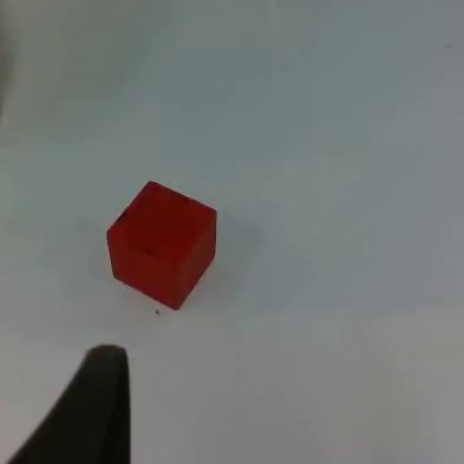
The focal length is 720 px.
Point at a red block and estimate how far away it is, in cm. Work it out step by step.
Position in the image: (162, 244)
Edge pixels: (135, 290), (186, 196)
Size in the image = sqrt((186 - 135)^2 + (290 - 196)^2) = 107 px
Actual size: about 6.7 cm
Distance = focal length * actual size / size in the image = 720 * 6.7 / 107 = 45.1 cm
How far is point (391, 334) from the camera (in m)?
0.42
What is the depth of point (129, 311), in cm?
44.5
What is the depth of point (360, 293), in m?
0.45
